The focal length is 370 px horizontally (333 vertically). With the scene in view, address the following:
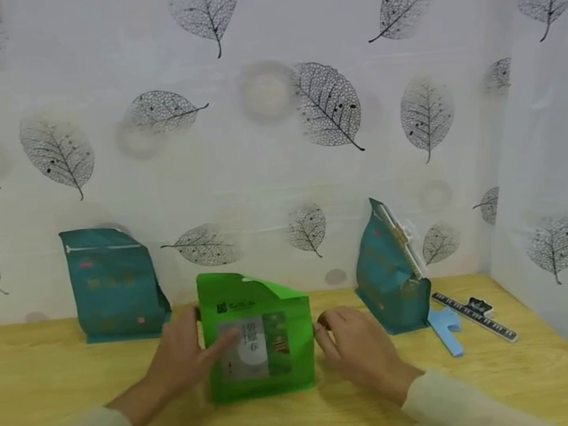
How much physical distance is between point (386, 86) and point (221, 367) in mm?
515

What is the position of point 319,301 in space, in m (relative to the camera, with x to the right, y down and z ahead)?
(0.066, 0.187, 0.715)

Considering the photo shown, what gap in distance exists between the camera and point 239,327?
0.50 meters

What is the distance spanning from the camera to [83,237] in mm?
590

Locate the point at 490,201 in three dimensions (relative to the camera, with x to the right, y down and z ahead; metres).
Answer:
(0.400, -0.024, 0.742)

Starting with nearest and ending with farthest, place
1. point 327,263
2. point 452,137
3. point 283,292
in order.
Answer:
1. point 283,292
2. point 452,137
3. point 327,263

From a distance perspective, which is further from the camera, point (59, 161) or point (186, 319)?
point (59, 161)

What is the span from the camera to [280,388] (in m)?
0.52

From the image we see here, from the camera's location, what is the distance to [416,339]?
63.5 cm

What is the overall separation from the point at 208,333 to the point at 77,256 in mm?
281

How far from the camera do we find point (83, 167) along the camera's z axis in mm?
566

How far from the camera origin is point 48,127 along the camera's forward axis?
0.53 metres

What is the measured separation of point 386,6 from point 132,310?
0.66m

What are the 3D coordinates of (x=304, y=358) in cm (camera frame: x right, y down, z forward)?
(2.7, 22.3, 52.5)

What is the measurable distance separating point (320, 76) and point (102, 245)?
0.46 metres

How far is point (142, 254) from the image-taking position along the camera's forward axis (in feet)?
2.02

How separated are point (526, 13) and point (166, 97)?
52.6cm

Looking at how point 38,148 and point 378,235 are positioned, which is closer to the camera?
point 38,148

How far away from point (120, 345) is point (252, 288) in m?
0.30

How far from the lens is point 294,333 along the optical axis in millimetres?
516

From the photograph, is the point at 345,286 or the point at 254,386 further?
the point at 345,286

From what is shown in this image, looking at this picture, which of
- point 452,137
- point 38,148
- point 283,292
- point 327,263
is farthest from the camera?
point 327,263

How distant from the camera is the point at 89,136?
21.41 inches
